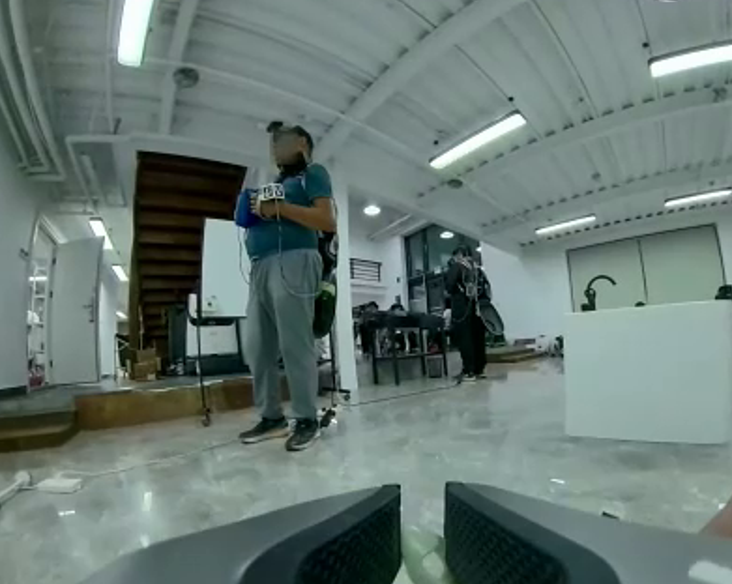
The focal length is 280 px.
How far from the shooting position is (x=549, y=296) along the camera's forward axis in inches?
199.11

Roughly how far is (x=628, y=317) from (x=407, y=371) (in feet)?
10.734

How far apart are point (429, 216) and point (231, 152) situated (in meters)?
3.033

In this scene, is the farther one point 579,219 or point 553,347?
point 553,347

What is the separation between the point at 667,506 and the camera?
32.1 cm

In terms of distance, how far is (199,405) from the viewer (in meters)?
2.326

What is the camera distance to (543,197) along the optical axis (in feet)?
13.984

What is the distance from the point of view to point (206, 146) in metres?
2.845

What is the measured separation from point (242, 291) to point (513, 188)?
4.080 m

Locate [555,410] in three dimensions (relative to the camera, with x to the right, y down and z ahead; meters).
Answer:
(1.128, 0.686, 1.345)

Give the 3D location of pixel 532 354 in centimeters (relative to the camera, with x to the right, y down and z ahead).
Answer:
(337.0, 118.7, 498.9)

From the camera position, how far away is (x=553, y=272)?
199.76 inches

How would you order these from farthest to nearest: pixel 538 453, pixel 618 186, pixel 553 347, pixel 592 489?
1. pixel 553 347
2. pixel 618 186
3. pixel 538 453
4. pixel 592 489

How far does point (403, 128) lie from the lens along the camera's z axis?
3094mm

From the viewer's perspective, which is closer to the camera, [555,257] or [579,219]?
[579,219]

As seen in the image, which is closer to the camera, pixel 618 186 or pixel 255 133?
pixel 255 133

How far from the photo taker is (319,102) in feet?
8.934

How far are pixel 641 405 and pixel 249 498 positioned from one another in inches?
60.62

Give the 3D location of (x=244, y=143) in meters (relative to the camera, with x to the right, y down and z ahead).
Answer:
(-1.367, -1.668, 3.060)

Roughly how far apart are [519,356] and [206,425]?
5158mm

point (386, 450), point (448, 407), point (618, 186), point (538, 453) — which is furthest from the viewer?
point (618, 186)

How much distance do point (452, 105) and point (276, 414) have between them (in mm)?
3198

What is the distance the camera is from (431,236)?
5.755 m
